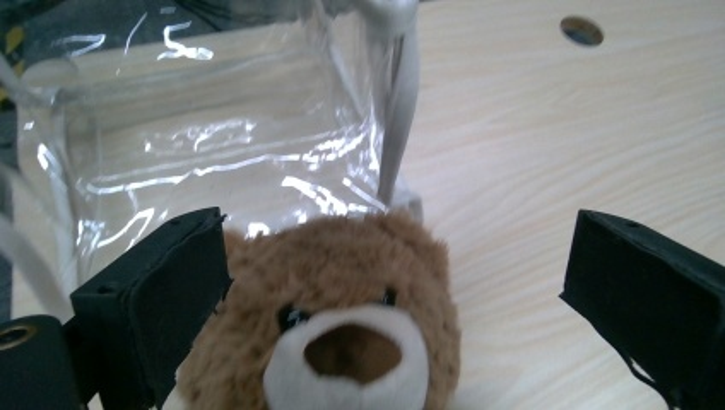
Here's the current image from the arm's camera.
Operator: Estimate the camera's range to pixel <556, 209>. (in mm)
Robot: Approx. 308 millimeters
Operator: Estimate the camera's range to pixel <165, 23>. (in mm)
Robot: Approx. 360 millimeters
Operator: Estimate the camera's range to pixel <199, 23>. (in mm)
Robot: Approx. 365 millimeters
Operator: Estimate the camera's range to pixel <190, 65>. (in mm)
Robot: Approx. 340 millimeters
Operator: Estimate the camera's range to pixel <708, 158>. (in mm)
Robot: Approx. 348 millimeters
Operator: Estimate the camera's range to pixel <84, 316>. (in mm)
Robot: Approx. 58 millimeters
